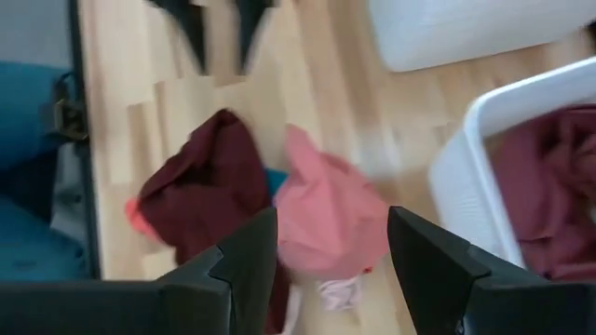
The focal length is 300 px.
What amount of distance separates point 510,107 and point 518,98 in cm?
1.6

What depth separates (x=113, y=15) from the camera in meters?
0.455

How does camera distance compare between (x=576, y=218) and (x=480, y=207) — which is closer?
(x=480, y=207)

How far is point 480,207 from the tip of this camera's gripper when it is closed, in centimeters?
15.2

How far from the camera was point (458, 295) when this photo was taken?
0.064 m

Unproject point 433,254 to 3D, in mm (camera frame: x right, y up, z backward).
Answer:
(32, -21, -74)

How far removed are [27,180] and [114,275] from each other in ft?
1.960

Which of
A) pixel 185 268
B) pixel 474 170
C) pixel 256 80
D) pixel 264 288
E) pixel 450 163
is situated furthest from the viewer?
pixel 256 80

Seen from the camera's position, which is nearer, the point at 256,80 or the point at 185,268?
the point at 185,268

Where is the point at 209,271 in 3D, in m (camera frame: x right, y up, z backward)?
(-0.020, -0.022, -0.063)

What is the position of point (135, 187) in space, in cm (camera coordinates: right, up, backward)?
(-22.8, -2.6, -40.7)

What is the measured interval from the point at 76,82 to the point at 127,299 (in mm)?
526

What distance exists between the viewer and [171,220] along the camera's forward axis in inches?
13.88

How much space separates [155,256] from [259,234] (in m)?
0.369

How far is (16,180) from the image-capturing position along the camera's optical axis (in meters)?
0.741

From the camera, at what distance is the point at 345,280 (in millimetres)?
314

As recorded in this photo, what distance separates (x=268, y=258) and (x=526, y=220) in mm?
284

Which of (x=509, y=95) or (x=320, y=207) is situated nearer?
(x=509, y=95)

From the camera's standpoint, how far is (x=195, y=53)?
0.306 metres

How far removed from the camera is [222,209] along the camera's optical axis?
0.358 m

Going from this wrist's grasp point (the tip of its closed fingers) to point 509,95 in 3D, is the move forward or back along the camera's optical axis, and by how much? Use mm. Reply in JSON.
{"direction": "forward", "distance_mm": 91}

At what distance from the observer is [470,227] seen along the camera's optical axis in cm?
25.2

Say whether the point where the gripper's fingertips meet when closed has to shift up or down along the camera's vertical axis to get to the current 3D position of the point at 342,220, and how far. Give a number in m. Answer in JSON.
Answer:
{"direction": "down", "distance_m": 0.031}

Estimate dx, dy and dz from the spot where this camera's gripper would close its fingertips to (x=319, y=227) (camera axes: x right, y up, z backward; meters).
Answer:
(0.005, -0.037, -0.176)

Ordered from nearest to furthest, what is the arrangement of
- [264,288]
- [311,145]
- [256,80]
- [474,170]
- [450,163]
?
[264,288] < [474,170] < [450,163] < [311,145] < [256,80]

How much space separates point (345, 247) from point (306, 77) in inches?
9.85

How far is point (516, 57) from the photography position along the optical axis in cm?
41.6
